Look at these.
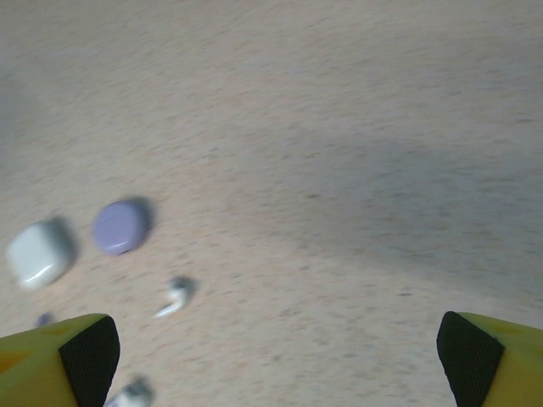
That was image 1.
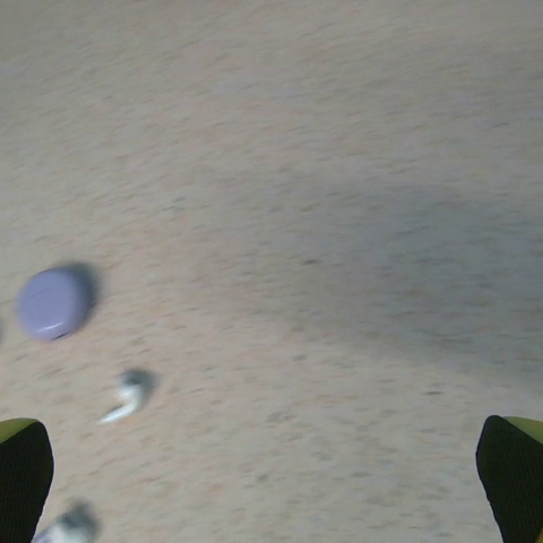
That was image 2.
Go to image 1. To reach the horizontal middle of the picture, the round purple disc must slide right.
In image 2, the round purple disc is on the left.
